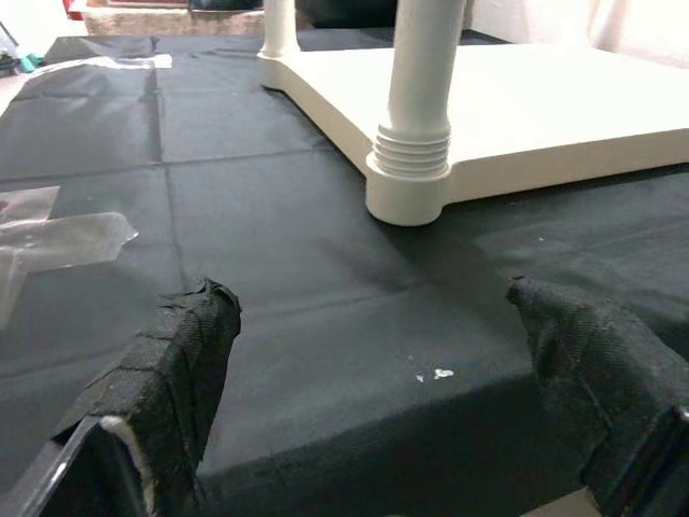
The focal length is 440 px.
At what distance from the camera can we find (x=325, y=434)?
6.99 inches

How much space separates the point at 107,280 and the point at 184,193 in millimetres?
102

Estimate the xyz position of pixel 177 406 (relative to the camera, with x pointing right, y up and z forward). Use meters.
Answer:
(-0.027, -0.025, 0.070)

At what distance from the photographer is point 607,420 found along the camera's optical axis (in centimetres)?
7.0

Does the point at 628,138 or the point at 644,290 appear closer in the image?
the point at 644,290

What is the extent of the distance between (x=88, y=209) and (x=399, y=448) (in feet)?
0.854

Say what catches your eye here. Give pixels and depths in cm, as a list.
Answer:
- socketed leg (422, 102): 26.5 cm

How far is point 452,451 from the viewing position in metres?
0.191

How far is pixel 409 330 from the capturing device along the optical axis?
0.219m

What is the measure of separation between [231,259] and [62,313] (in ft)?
0.298

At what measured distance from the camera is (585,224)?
1.008 ft

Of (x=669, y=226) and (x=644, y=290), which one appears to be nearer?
(x=644, y=290)

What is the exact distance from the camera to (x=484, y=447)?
0.643ft

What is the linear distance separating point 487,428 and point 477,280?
8.7cm

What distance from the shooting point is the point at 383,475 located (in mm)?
182

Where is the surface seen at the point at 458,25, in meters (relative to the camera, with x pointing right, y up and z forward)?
(0.066, 0.131, 0.244)

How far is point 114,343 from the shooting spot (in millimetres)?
206

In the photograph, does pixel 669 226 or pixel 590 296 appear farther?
pixel 669 226
